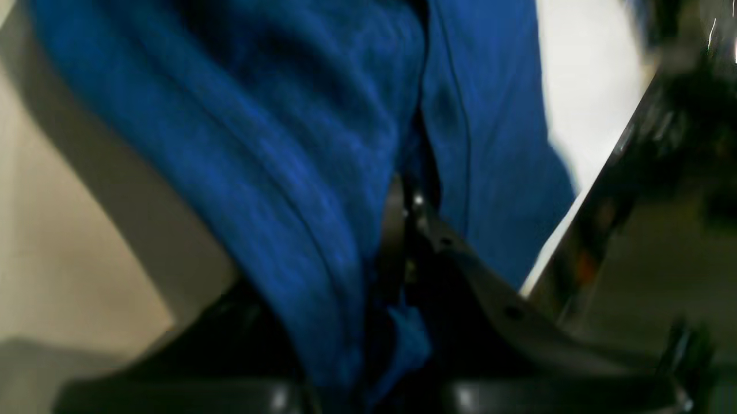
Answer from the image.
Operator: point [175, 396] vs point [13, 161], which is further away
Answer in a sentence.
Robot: Point [13, 161] lies farther out.
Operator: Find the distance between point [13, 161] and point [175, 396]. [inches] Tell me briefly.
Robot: Around 3.2 in, point to point.
